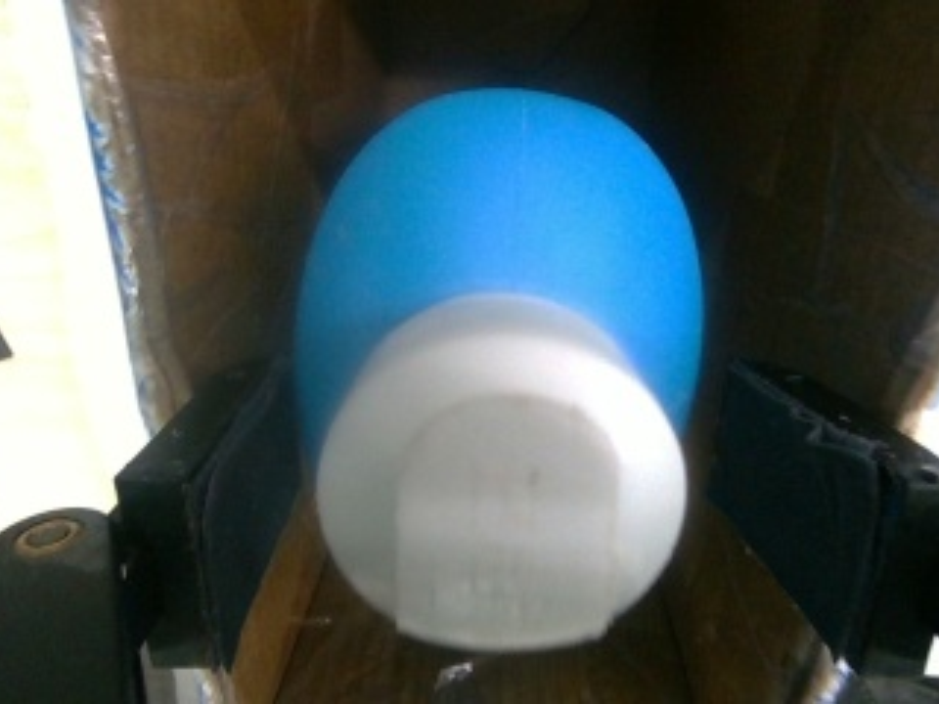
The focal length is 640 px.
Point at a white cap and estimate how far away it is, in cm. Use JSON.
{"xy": [503, 476], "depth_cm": 4.7}
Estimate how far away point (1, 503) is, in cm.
32.6
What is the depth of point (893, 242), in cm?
8.3
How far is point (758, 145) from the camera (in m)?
0.127
